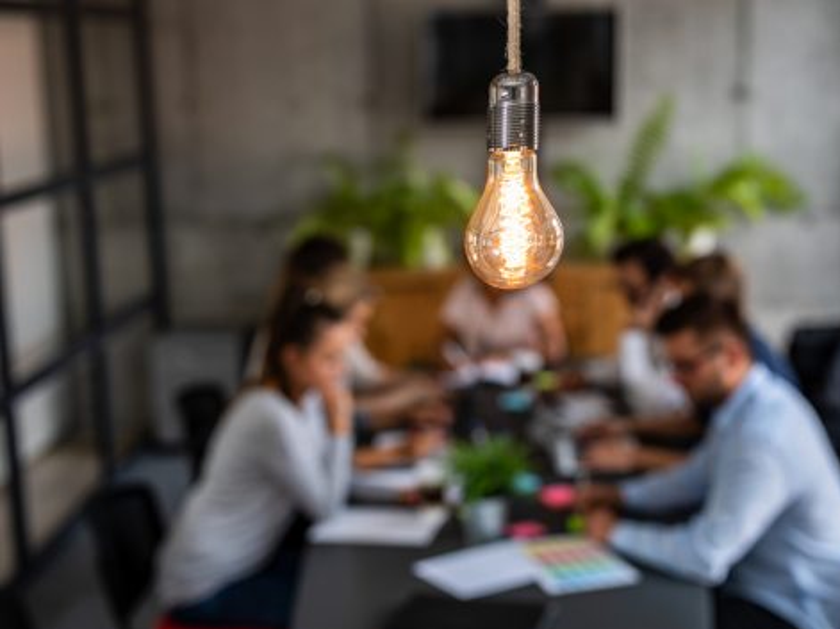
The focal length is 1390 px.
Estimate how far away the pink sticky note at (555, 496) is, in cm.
456.2
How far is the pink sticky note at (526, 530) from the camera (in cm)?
423.8
